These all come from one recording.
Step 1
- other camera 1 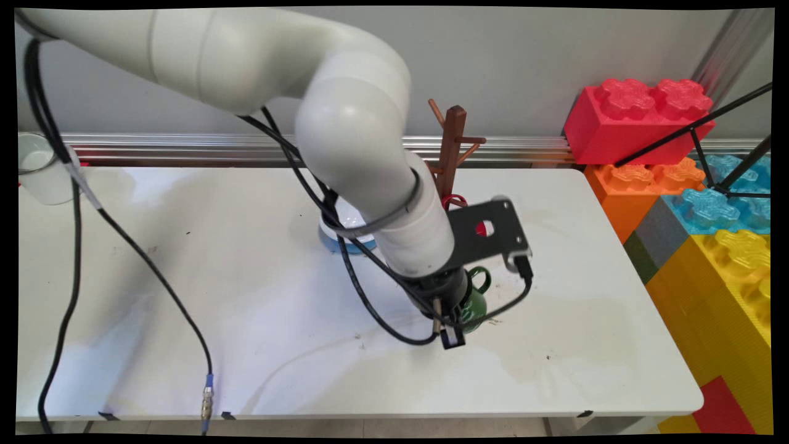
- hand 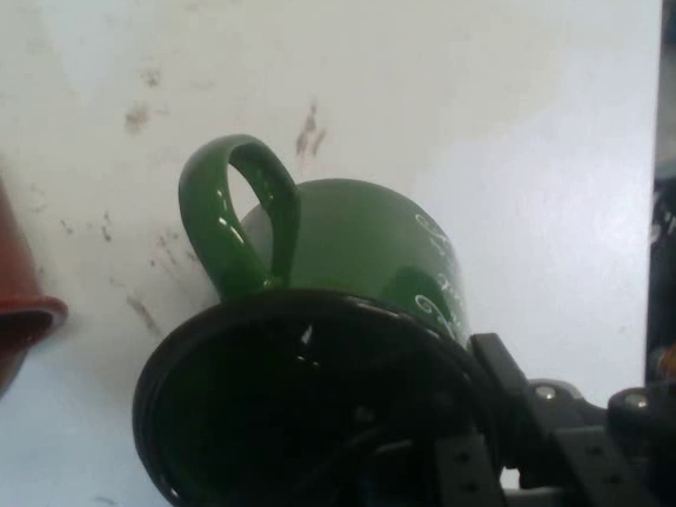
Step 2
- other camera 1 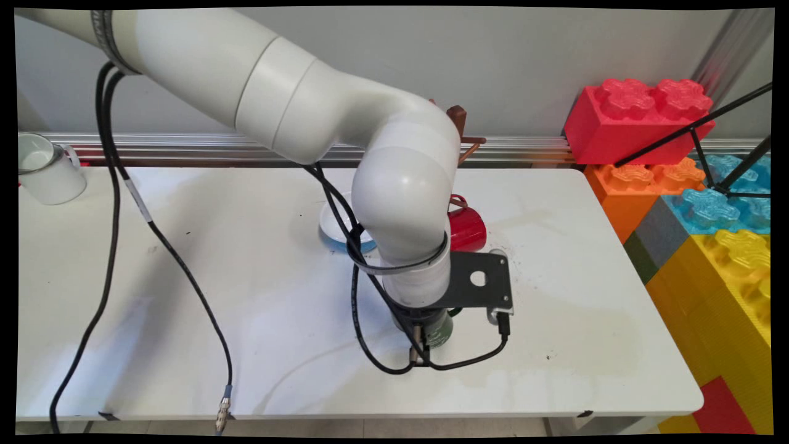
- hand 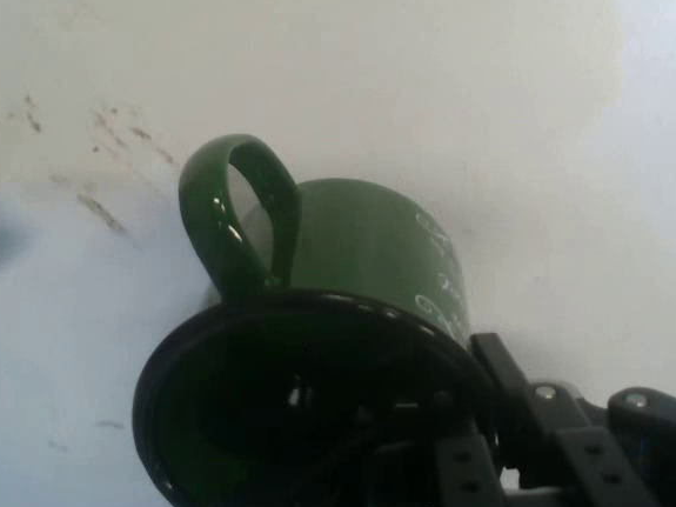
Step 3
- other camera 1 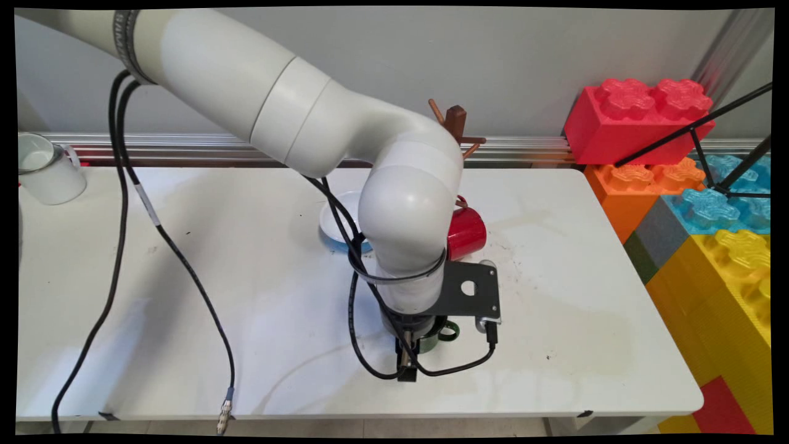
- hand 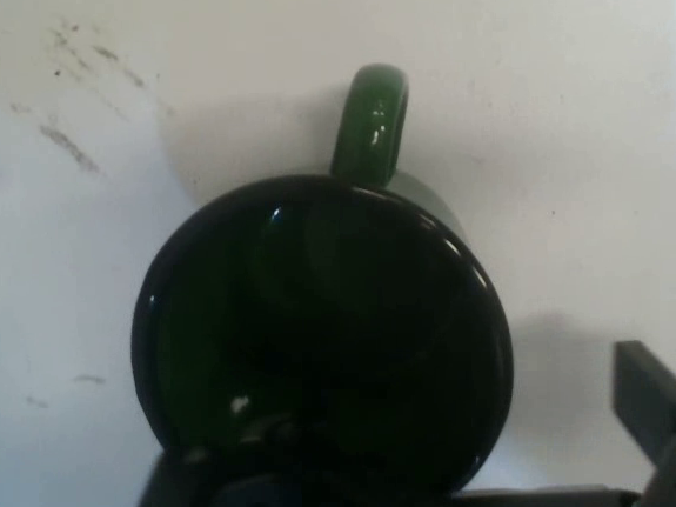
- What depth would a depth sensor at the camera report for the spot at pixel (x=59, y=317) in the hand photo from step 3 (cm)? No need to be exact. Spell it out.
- twenty-six centimetres
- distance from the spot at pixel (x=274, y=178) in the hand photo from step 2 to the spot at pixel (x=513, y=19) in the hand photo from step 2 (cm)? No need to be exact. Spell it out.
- eleven centimetres
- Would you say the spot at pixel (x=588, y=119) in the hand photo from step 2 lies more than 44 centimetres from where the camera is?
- no
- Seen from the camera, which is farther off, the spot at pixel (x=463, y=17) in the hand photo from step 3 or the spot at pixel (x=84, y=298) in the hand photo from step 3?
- the spot at pixel (x=84, y=298) in the hand photo from step 3
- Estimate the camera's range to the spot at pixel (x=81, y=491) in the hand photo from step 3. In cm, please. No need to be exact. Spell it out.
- twenty-seven centimetres
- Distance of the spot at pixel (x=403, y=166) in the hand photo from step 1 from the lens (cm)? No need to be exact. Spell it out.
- thirty-two centimetres
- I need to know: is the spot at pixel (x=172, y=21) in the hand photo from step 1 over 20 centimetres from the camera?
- yes
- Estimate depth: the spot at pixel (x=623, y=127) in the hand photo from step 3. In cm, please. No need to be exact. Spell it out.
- twenty-two centimetres
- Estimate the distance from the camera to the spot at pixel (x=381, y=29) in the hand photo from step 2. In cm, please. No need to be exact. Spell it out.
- twenty-five centimetres
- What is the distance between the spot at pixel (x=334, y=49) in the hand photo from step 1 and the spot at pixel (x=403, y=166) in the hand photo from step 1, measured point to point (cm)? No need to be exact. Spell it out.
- six centimetres
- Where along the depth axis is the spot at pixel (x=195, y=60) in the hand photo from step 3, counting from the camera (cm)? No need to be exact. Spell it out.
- twenty-three centimetres
